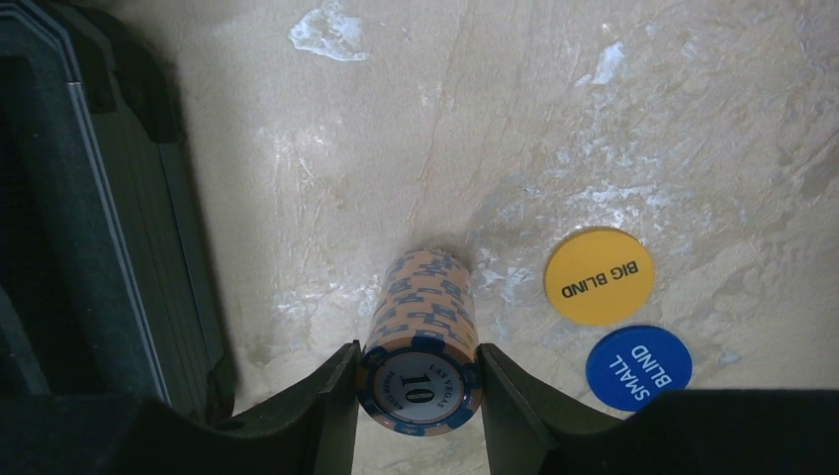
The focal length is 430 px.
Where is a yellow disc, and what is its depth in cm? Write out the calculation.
Position in the image: (599, 272)
Endpoints: (545, 276), (653, 276)
Size in pixels = 653 − 545 = 108 px
Real size ≈ 4.7 cm
Distance from the camera = focal length × real size / size in pixels = 430 × 4.7 / 108 = 18.7 cm
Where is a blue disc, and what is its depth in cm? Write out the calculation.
Position in the image: (639, 365)
Endpoints: (590, 387), (683, 343)
Size in pixels = √((683 − 590)² + (387 − 343)²) = 103 px
Real size ≈ 4.9 cm
Distance from the camera = focal length × real size / size in pixels = 430 × 4.9 / 103 = 20.5 cm
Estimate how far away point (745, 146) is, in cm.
17.1
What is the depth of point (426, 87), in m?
0.18
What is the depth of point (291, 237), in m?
0.21
